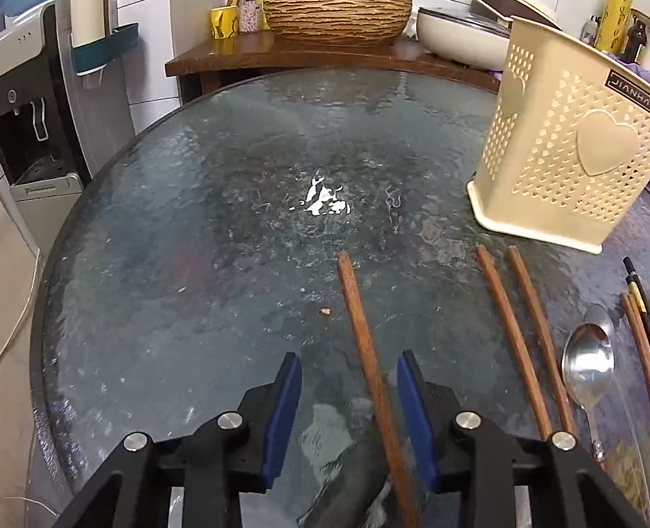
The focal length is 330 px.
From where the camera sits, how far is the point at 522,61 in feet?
0.49

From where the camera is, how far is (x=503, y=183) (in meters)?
0.20

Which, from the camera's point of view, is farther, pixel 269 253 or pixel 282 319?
pixel 269 253

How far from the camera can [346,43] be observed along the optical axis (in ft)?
2.10

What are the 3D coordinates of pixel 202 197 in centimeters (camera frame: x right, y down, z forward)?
(-9.8, -5.4, 24.4)

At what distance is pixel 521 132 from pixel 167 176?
0.28m

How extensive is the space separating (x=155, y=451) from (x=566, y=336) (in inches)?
8.80

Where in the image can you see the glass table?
(182,247)

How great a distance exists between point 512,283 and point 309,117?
11.02 inches

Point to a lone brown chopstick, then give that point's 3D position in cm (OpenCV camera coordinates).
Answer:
[360,337], at (1.8, 3.8, 16.5)

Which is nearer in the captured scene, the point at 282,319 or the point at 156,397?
the point at 156,397

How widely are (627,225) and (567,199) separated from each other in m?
0.19

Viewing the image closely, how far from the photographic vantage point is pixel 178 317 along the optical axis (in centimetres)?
17.2

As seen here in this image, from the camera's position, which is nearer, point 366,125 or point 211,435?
point 211,435

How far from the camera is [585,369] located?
0.13 meters

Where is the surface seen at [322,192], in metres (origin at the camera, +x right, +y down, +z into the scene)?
(-0.003, -0.055, 0.250)

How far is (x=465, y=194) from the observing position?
25.9 centimetres

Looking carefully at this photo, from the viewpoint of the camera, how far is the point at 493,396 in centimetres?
14.3

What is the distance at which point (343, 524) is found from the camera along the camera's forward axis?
4.14 inches
